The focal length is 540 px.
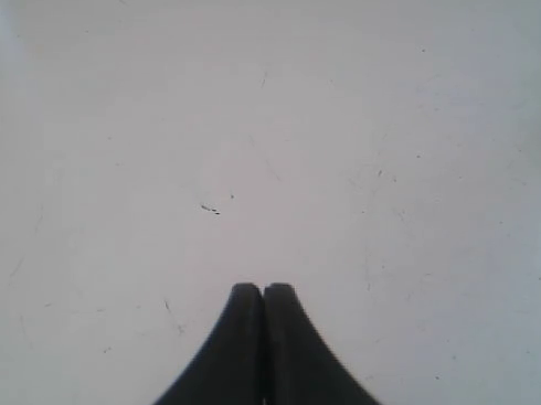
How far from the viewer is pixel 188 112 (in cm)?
40.5

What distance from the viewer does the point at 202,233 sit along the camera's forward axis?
1.028 ft

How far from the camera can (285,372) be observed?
0.083 metres

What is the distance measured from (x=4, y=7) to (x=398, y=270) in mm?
499

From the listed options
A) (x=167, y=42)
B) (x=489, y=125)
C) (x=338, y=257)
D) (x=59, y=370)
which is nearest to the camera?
(x=59, y=370)

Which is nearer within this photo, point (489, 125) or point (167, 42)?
point (489, 125)

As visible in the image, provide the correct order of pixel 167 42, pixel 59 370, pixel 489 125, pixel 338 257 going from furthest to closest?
pixel 167 42, pixel 489 125, pixel 338 257, pixel 59 370

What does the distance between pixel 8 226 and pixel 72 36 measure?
25.0 cm

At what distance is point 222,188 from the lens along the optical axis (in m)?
0.341

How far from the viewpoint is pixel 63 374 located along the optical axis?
25.1cm

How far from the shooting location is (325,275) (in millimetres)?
288

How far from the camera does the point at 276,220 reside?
319 millimetres

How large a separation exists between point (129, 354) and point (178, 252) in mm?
65

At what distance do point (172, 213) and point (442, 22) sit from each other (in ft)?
1.030

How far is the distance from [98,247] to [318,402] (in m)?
0.255

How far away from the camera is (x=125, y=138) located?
1.255ft

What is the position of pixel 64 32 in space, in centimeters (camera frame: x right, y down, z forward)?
(-19.6, -16.2, 50.9)

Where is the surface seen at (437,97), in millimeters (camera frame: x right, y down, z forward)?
(123, -78, 404)

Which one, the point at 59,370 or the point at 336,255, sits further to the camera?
the point at 336,255

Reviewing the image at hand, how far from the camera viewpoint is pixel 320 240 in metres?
0.306

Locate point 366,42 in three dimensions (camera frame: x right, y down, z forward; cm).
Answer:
(8.2, -13.9, 46.8)

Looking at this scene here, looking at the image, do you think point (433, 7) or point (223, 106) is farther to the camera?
point (433, 7)

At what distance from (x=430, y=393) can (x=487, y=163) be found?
0.545 ft
